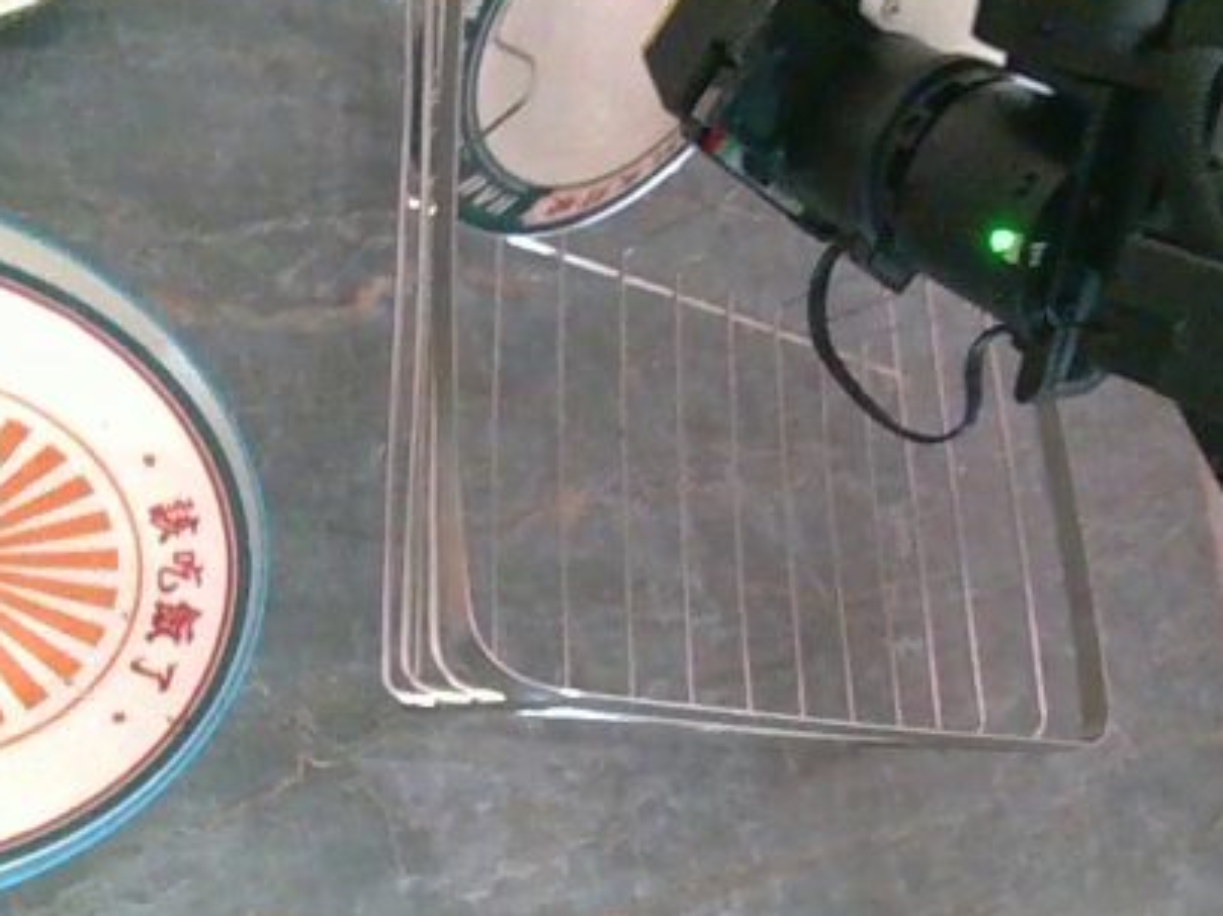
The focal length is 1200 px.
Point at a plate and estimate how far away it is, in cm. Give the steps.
Location: (47, 511)
Edge pixels: (47, 244), (47, 865)
Size in pixels = 865 - 244 = 621 px
True size ~ 18.5 cm
Distance from the camera = focal length * true size / size in pixels = 1200 * 18.5 / 621 = 35.7 cm
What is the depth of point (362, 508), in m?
0.433
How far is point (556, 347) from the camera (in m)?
0.517
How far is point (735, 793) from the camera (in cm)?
51.1
